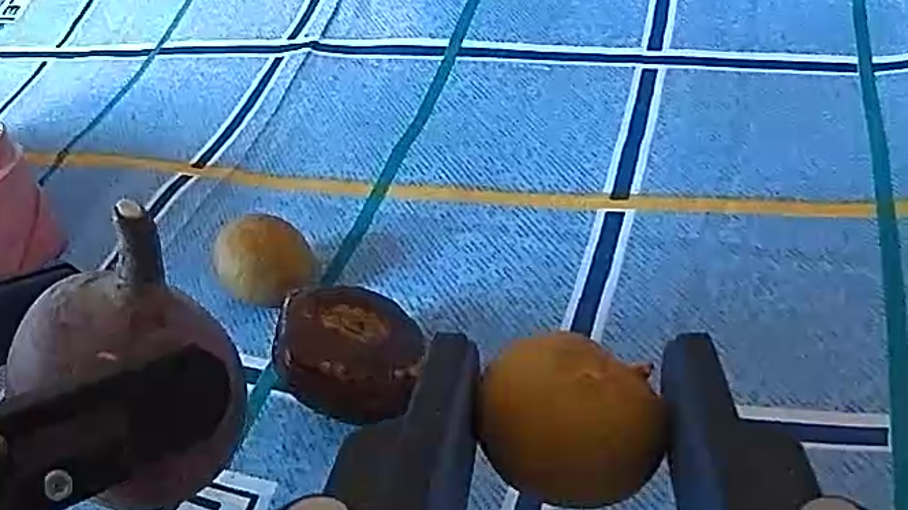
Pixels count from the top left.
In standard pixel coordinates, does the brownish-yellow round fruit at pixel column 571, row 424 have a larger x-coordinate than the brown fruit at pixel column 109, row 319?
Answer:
yes
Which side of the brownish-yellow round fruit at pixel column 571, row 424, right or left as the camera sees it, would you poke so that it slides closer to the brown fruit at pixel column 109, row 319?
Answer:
right
